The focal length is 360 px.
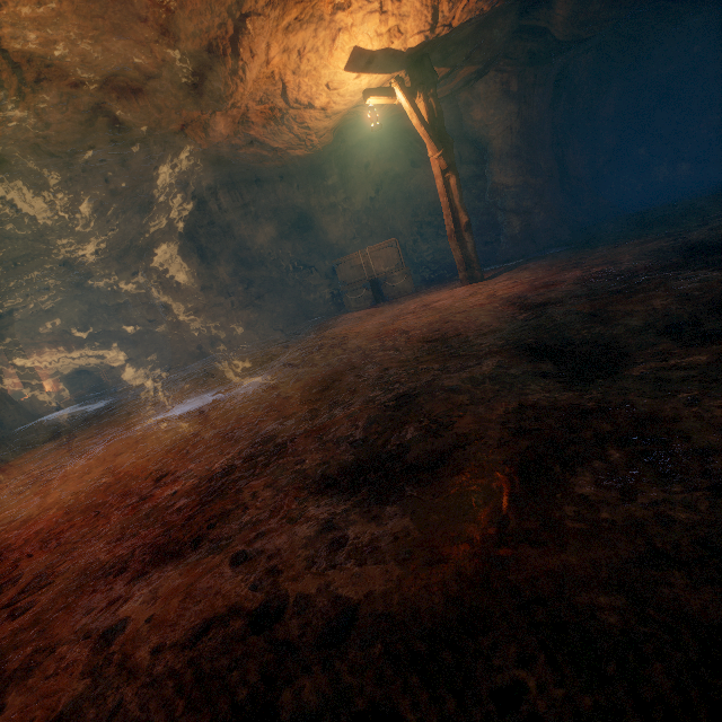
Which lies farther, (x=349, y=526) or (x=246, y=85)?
(x=246, y=85)

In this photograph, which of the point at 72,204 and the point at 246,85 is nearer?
the point at 246,85

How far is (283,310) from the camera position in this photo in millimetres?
14102

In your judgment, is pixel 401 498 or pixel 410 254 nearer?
pixel 401 498

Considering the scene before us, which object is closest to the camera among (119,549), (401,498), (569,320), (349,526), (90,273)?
(349,526)

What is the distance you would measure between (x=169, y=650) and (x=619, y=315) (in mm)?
3446

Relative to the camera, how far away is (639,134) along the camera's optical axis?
14.6 m

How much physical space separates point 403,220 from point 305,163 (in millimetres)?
4032

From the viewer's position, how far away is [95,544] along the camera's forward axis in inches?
85.6

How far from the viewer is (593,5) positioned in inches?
302

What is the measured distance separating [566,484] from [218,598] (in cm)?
136

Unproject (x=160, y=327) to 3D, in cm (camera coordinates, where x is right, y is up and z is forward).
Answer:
(-838, 139, 1511)

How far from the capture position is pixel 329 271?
15.0m

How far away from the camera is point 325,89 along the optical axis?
726 centimetres

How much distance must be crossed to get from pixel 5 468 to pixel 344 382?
5111 mm

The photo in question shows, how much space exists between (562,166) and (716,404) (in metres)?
13.3

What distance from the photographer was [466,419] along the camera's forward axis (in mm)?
2072

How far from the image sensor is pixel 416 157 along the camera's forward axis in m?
12.6

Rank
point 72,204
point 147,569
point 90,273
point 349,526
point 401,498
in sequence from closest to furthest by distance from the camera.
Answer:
1. point 349,526
2. point 401,498
3. point 147,569
4. point 72,204
5. point 90,273

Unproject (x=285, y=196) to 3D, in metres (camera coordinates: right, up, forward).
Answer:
(-2.75, 6.01, 13.22)

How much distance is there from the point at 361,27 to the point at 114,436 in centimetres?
746

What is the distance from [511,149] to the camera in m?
10.3

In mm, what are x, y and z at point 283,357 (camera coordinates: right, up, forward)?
(-1319, 67, 6160)
